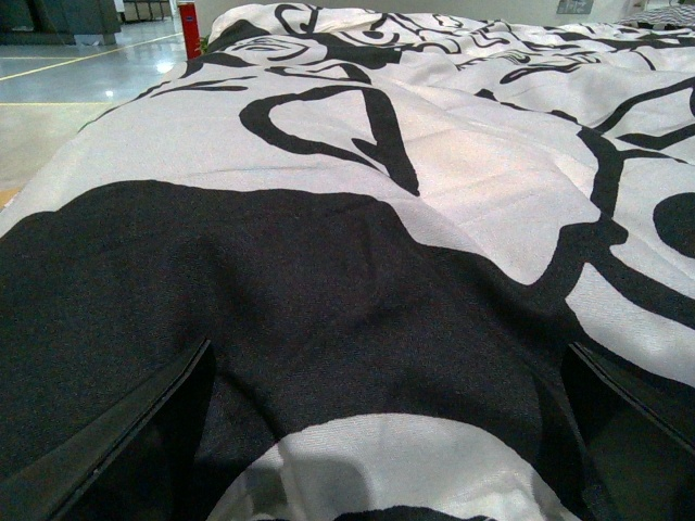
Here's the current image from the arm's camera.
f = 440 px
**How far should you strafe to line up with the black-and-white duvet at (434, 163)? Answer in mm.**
32 millimeters to the right

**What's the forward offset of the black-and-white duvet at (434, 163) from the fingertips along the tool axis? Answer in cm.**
12.1 centimeters

